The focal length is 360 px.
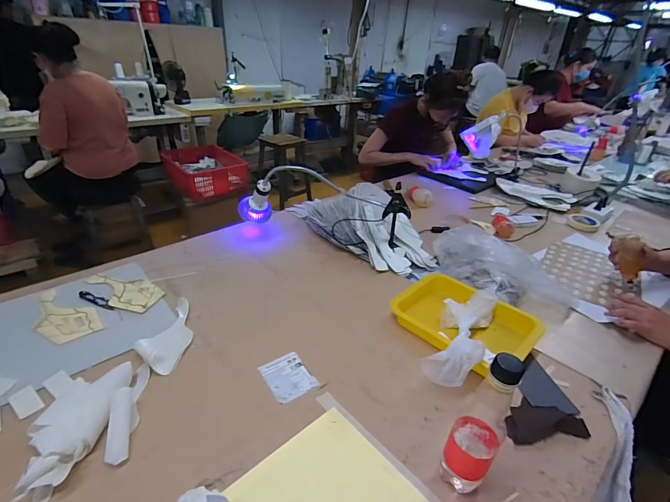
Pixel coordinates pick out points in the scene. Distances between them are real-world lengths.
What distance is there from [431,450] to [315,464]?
0.164 m

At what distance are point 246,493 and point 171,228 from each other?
6.710ft

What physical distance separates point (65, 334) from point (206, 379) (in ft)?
0.961

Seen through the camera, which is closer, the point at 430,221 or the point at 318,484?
the point at 318,484

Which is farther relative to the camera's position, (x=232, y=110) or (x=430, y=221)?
(x=232, y=110)

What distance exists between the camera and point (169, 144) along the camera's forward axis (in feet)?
8.201

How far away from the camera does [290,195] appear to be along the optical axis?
2.632m

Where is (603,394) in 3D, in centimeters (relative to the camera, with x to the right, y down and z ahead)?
(44.0, 23.6, 58.9)

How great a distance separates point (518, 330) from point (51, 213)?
7.301ft

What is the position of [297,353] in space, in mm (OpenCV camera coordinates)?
(-68, 185, 652)

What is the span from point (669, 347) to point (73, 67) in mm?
2270

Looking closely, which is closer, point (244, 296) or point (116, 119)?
point (244, 296)

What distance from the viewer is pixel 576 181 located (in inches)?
55.28

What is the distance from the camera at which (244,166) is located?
2.280m

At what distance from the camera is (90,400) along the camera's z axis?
51.1cm

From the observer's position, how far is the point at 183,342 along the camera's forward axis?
64.2 centimetres

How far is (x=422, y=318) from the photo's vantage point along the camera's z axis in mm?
782

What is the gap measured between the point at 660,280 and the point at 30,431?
1.387 metres

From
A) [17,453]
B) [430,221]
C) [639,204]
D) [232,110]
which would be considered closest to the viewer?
[17,453]

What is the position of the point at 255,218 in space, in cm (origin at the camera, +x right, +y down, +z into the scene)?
(-20.9, -8.4, 94.5)

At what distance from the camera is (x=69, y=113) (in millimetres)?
1562

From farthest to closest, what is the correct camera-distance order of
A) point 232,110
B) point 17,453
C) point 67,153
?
1. point 232,110
2. point 67,153
3. point 17,453

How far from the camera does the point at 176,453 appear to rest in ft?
1.601
